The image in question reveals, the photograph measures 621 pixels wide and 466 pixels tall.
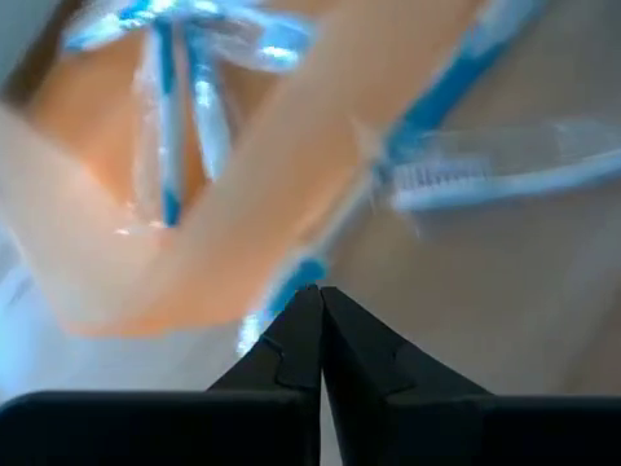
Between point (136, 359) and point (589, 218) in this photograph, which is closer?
point (589, 218)

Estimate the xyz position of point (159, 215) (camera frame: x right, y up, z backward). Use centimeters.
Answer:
(-6.9, 0.8, -18.6)

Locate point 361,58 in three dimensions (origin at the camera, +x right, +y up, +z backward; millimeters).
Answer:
(20, 69, -169)

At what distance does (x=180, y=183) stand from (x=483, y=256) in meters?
0.129

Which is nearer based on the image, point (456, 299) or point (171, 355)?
point (456, 299)

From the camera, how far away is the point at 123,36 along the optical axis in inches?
9.31

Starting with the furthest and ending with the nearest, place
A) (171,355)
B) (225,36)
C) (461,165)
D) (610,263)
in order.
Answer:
(225,36) → (171,355) → (461,165) → (610,263)

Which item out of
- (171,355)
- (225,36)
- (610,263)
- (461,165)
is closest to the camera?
(610,263)

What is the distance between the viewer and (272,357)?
6.6cm

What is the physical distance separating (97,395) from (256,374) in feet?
0.096

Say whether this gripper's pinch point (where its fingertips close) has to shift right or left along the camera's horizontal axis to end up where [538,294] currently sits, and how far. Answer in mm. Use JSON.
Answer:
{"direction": "right", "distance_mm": 64}

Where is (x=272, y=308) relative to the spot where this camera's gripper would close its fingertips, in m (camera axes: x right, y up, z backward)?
(-0.016, -0.008, -0.046)

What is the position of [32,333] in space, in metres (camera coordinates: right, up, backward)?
(-0.141, -0.051, -0.200)

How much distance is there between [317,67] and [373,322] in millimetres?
123

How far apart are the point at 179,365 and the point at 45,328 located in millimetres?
85

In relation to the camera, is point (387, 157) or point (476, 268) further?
point (387, 157)

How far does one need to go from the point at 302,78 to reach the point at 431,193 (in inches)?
2.83

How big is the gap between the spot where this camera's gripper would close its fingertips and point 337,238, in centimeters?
4.8

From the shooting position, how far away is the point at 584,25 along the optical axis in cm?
14.2

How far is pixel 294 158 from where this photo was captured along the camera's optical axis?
0.168 meters

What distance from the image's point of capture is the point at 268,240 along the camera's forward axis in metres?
0.166

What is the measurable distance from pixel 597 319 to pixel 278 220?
4.16 inches

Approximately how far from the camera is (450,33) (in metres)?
0.161

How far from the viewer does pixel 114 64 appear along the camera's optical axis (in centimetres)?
23.3

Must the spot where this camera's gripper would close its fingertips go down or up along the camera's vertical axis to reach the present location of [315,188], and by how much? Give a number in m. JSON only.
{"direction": "up", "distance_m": 0.037}

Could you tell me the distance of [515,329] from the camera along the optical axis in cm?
12.4

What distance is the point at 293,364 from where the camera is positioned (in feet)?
0.213
